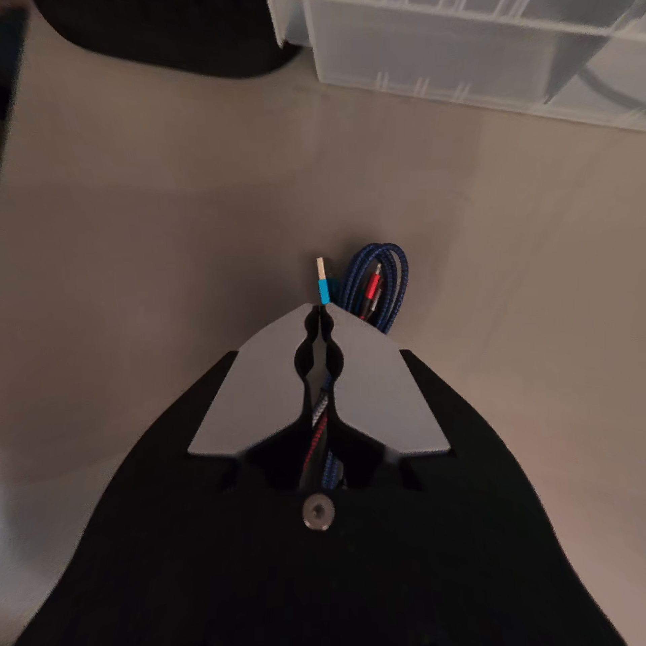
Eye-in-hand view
Tell me how far into the scene the spot at pixel (x=325, y=41) sits, measured from the camera. A rough figure will do. Tell me briefly.
6 inches or so.
Between the spot at pixel (x=479, y=80) and the spot at pixel (x=325, y=41), how far is it? A rough figure will do. Tell me briefly.
Looks like 3 inches.
Compute the norm of the vector from the spot at pixel (x=446, y=397) to the spot at pixel (x=517, y=349). A rough figure will do. Tell me briefly.
5 inches or so.
Need the closer of the spot at pixel (x=446, y=397) and the spot at pixel (x=479, y=80) to the camera. Tell me briefly.
The closer one is the spot at pixel (x=446, y=397).
Could you tell me how far apart the spot at pixel (x=35, y=545) and the spot at pixel (x=574, y=333) really are? A rough figure will do. Tell me briefly.
roughly 14 inches
